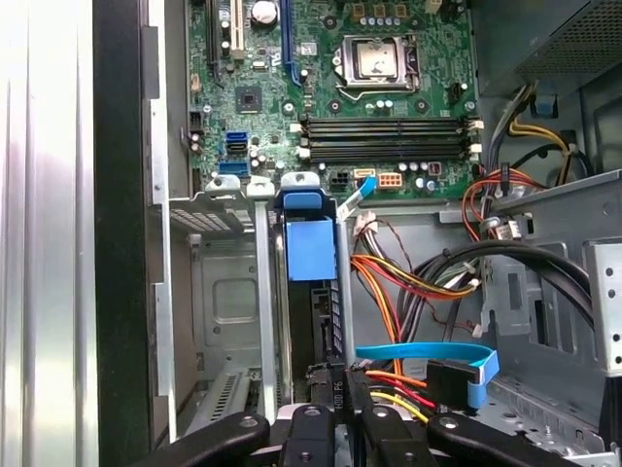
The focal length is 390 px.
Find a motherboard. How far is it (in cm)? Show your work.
Position in the image: (346, 91)
Edges: (190, 100), (474, 100)
Size in the image = 474 − 190 = 284 px
Real size ≈ 24.8 cm
Distance from the camera = focal length × real size ÷ size in the image = 390 × 24.8 ÷ 284 = 34.1 cm
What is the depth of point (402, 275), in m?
0.258
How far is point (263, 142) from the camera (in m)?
0.321
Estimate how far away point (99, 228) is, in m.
0.150
